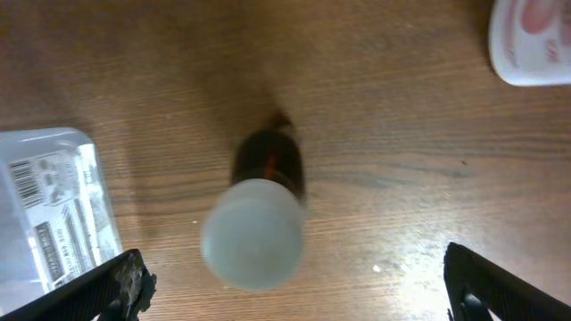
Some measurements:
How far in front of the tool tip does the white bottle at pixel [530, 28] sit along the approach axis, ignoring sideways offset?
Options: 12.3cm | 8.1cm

8.1cm

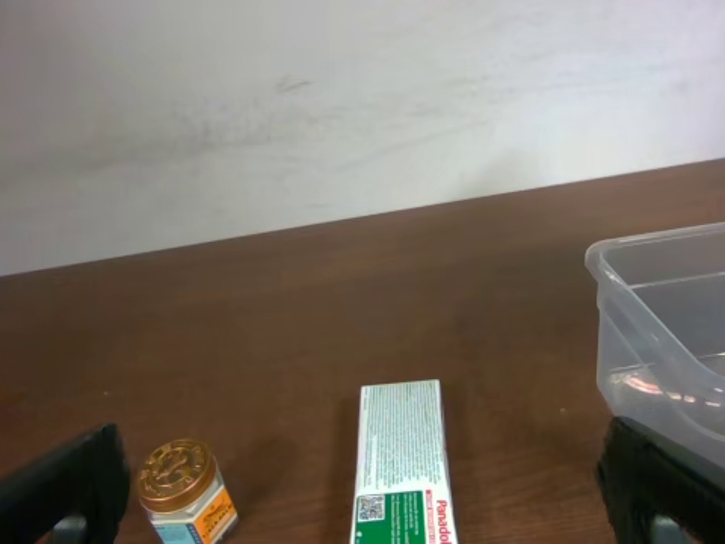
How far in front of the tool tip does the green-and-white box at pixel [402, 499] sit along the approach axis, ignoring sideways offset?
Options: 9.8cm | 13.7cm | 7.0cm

9.8cm

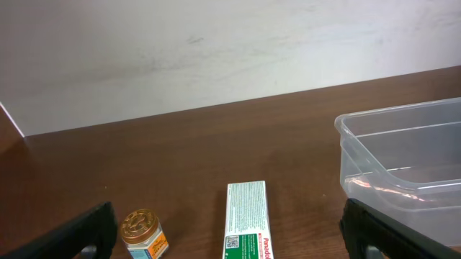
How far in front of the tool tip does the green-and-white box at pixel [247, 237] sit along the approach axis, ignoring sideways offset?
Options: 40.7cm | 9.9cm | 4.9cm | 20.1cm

9.9cm

